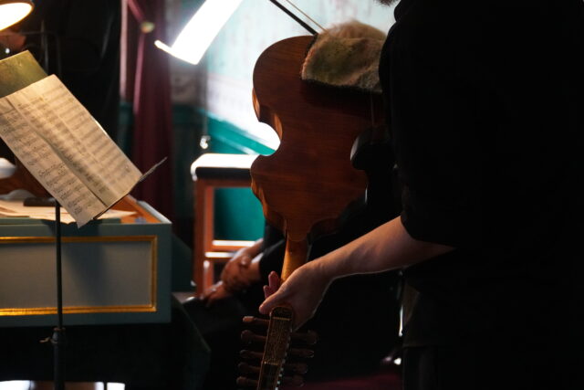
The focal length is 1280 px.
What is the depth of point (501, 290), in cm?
238.0
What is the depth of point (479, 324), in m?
2.393
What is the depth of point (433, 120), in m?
2.275
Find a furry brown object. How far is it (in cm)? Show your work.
Location: (346, 57)
Endpoints: (302, 67), (380, 49)
Apparent size = √((380 - 302)² + (67 - 49)²) = 80 px
Real size ≈ 17.0 cm
Distance = focal length · real size / apparent size = 1280 · 17.0 / 80 = 272.0 cm
